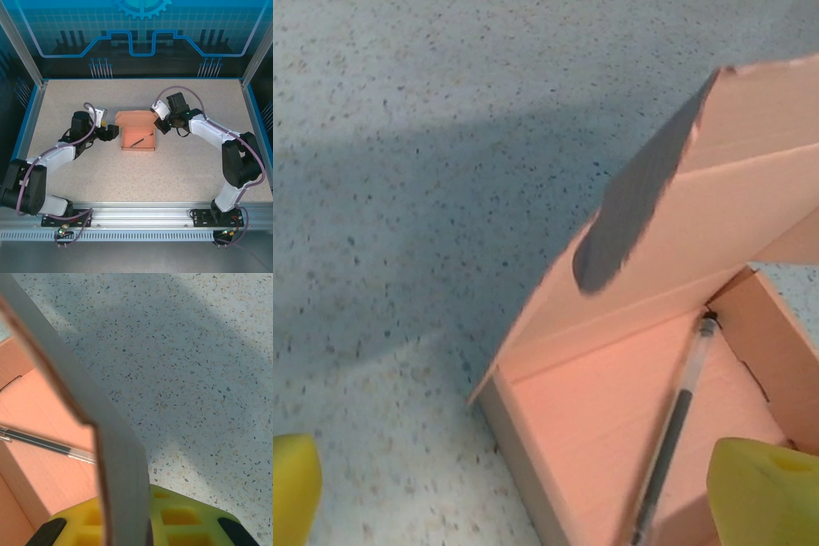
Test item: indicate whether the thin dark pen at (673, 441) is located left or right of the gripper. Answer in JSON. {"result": "right"}
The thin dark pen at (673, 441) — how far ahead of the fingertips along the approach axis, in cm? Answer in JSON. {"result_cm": 10.8}
